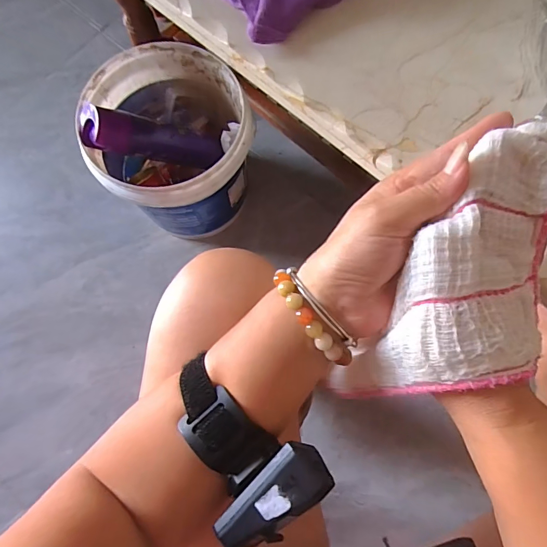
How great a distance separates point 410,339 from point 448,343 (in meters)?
0.02

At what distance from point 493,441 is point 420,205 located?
131 mm

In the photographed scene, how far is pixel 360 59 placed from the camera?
0.38 meters

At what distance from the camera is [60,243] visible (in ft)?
2.65

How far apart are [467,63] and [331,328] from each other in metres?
0.32

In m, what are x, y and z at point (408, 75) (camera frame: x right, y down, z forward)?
(0.125, -0.182, 0.366)

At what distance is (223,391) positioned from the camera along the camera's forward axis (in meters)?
0.24

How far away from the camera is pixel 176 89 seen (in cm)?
70.8

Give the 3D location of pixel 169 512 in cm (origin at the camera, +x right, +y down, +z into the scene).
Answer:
(-6.1, 14.1, 23.4)

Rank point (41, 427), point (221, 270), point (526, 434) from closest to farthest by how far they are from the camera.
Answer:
point (526, 434), point (221, 270), point (41, 427)

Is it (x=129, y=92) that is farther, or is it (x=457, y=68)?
(x=129, y=92)

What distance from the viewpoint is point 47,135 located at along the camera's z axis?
858mm

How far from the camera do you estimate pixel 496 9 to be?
15.13 inches

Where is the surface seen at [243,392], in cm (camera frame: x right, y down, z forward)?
(-1.8, 7.0, 23.5)

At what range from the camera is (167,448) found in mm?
239

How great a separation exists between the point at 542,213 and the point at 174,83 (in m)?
0.65

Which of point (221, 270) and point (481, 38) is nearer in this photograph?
point (221, 270)

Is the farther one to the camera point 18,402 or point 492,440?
point 18,402

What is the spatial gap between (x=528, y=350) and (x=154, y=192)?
1.603 feet

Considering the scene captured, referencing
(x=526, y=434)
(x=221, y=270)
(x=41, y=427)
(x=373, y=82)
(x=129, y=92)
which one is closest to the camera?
(x=526, y=434)

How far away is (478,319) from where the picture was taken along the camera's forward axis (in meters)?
0.21

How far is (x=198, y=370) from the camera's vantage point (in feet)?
0.83

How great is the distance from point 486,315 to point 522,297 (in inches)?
1.29
